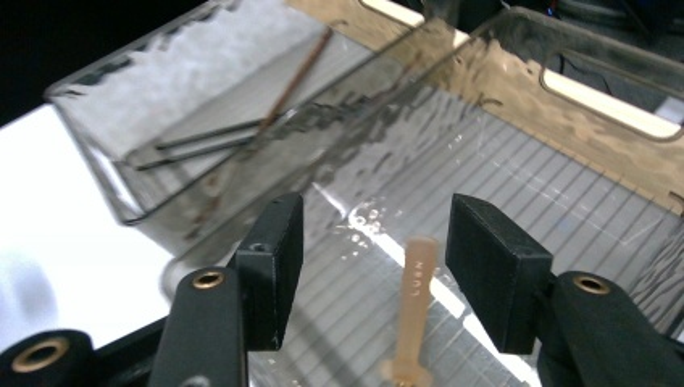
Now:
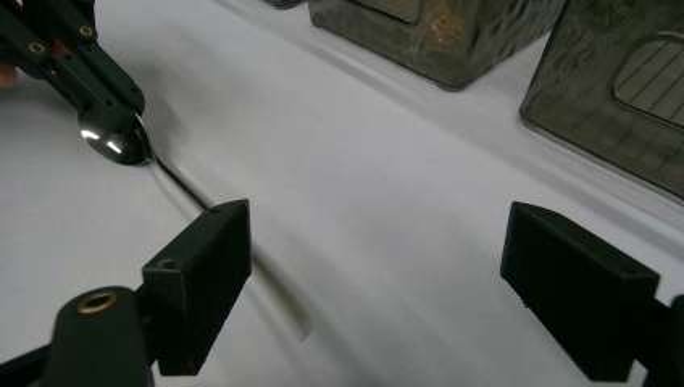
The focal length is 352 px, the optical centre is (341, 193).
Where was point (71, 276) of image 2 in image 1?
out of view
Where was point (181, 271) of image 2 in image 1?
on the gripper
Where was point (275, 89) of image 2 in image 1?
out of view
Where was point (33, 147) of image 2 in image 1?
out of view
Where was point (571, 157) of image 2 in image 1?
out of view
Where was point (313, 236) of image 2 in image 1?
out of view
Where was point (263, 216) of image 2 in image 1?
out of view
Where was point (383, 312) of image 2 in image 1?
out of view
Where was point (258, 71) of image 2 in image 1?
out of view
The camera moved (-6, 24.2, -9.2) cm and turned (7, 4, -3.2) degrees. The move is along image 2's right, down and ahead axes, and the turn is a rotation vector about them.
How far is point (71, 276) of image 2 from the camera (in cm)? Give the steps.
In image 1: out of view, so can't triangulate
Depth ~ 15.2 cm
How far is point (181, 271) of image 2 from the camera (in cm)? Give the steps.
In image 1: it moves with the camera, so can't triangulate
Depth ~ 6.3 cm
